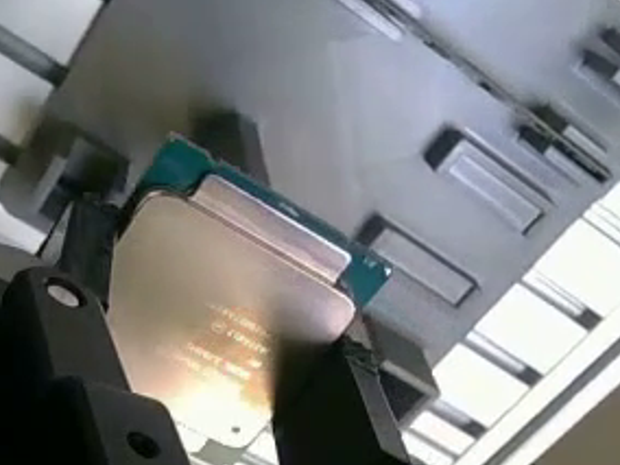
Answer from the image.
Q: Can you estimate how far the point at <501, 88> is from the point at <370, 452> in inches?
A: Roughly 10.7 inches.
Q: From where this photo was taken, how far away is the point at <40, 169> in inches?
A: Maybe 14.0 inches.
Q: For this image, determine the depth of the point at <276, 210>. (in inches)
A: Roughly 5.4 inches from the viewpoint.
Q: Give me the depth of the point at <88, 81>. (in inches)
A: 13.6 inches or so.
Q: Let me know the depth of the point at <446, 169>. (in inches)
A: Approximately 14.6 inches.
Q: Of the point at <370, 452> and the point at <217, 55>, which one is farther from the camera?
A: The point at <217, 55> is more distant.
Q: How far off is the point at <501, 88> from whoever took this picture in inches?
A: The camera is 14.6 inches from the point at <501, 88>.
